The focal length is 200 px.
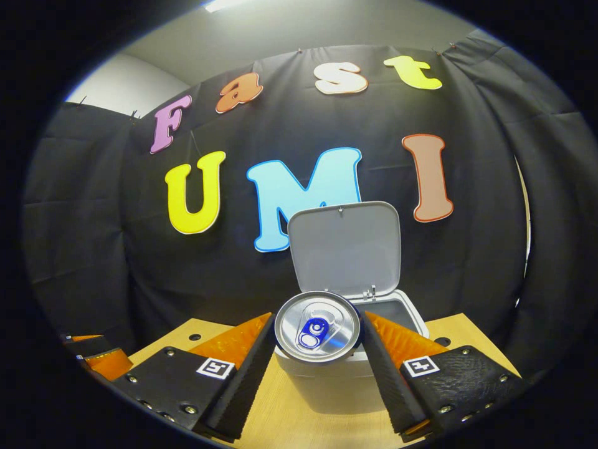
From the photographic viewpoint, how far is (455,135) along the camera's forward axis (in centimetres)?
42.2

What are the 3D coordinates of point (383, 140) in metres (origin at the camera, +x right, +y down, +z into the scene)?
(0.233, -0.274, 0.483)

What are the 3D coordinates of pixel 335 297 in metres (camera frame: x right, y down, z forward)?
(0.025, 0.060, 0.132)

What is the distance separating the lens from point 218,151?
60.4cm

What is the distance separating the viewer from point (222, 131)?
1.982 ft

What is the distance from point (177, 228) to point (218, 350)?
0.693 m

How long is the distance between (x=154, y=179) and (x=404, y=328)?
0.949m

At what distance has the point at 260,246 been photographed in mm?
582

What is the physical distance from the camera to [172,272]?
2.256 ft

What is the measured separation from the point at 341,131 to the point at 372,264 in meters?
0.429

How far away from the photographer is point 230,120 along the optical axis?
1.962ft

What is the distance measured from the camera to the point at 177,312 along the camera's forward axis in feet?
2.257

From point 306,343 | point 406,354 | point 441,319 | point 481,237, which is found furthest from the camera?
point 441,319

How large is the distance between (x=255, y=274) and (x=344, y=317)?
0.524m

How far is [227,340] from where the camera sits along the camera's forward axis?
0.315 ft

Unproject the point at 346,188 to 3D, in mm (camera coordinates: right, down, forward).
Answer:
(122, -109, 503)

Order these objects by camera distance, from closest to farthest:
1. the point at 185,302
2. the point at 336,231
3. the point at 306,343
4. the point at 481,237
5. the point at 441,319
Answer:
1. the point at 306,343
2. the point at 336,231
3. the point at 481,237
4. the point at 441,319
5. the point at 185,302

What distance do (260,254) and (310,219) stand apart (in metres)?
0.322

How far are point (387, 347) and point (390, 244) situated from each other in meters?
0.248

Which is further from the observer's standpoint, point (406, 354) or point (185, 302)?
point (185, 302)

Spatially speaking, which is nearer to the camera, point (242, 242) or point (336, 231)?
point (336, 231)

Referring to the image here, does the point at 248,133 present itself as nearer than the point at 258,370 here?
No

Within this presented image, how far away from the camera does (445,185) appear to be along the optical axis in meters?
0.458
